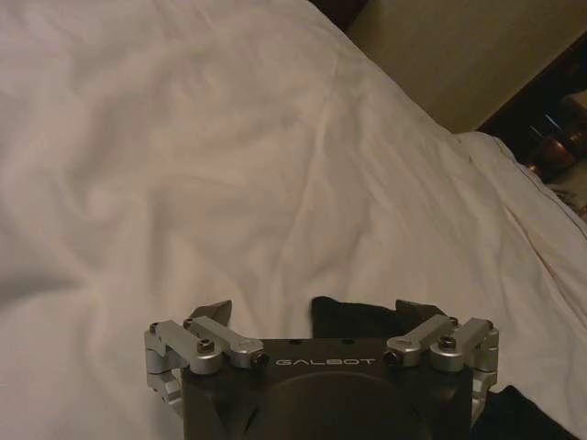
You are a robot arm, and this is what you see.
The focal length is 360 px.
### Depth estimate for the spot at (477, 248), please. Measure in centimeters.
59.1cm.

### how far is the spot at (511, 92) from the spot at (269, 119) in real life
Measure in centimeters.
339.8cm.

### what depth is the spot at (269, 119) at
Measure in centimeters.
43.0cm.

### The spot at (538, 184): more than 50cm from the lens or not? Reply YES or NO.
YES.

